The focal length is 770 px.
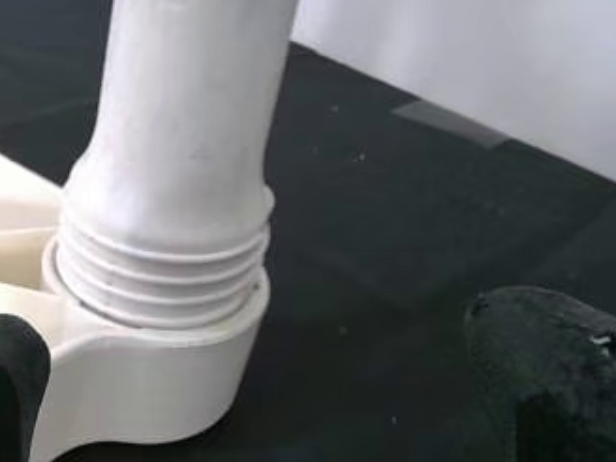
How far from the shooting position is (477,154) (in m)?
0.40

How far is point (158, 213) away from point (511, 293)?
0.270 ft

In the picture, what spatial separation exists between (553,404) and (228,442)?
4.88 inches

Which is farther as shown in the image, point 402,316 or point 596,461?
point 402,316

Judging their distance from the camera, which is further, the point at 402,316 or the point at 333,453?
the point at 402,316

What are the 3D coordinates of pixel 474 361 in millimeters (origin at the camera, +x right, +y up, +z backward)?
(21, -16, -99)

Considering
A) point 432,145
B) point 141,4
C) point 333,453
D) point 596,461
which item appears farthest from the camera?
point 432,145

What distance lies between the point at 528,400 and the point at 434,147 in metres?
0.32

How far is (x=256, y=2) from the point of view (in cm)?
14.1

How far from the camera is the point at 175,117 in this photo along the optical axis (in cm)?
14.9

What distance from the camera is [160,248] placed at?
0.16m

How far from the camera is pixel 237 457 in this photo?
0.19m

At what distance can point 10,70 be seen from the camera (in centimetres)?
35.9

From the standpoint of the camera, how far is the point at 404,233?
12.36 inches

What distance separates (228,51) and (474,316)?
0.07 m

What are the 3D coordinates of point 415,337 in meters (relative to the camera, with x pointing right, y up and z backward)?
(0.034, -0.034, -0.252)

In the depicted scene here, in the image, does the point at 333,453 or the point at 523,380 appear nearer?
the point at 523,380

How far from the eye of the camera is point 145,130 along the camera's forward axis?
0.495 feet

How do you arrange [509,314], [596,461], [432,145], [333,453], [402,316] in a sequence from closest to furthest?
[596,461] → [509,314] → [333,453] → [402,316] → [432,145]

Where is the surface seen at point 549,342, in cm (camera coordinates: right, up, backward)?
(2.6, -1.2, -8.7)

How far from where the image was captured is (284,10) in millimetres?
147

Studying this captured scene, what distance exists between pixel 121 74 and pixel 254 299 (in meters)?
0.07

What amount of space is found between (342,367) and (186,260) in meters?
0.08
